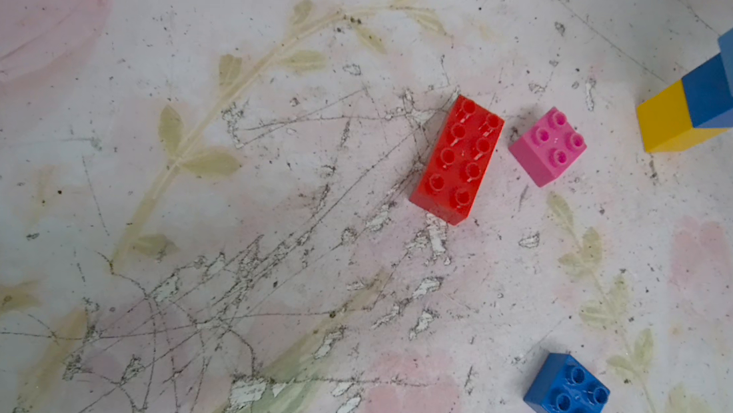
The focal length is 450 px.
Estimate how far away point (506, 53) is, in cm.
29.8
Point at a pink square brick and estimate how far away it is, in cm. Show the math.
Location: (546, 151)
Edge pixels: (525, 170), (572, 127)
Size in the image = sqrt((572 - 525)^2 + (170 - 127)^2) = 64 px
Physical size: about 3.7 cm
Depth = focal length * physical size / size in the image = 450 * 3.7 / 64 = 26.0 cm
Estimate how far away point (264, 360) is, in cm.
22.8
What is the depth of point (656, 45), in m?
0.330
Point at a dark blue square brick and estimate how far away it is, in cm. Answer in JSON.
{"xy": [568, 395], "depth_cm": 23.6}
